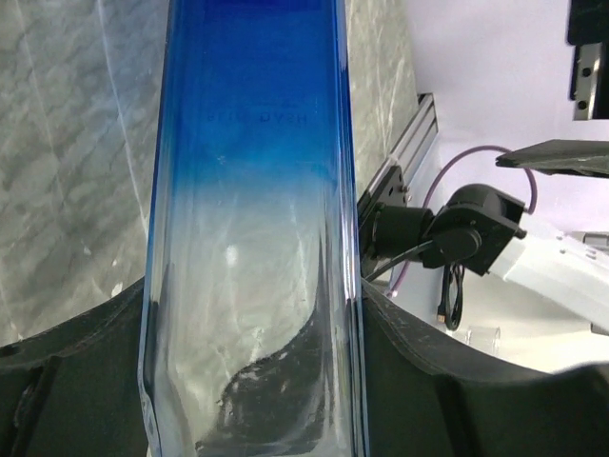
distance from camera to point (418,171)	630 mm
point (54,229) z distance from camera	189 mm
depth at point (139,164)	227 mm
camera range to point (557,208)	707 mm
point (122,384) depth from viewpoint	92 mm
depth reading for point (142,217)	231 mm
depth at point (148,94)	228 mm
